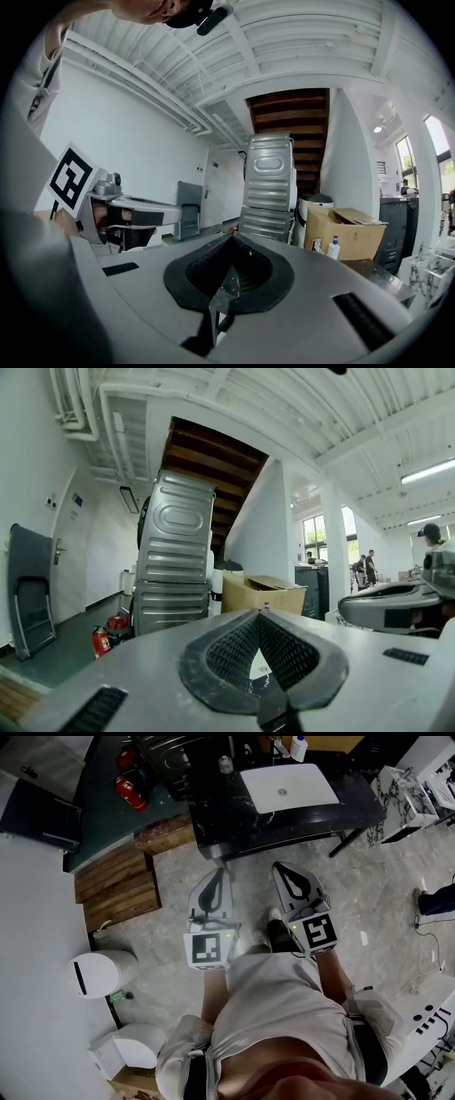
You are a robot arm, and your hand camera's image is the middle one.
(1) From the viewpoint of this shot, is the ribbed metal cabinet seen at (174, 554) under 60 cm away?
Solution: no
(2) What's the depth to the point at (306, 509) (cm)?
Solution: about 436 cm
(3) how far away is the point at (341, 453) from the camera in this shot
Use cm.
Solution: about 116 cm
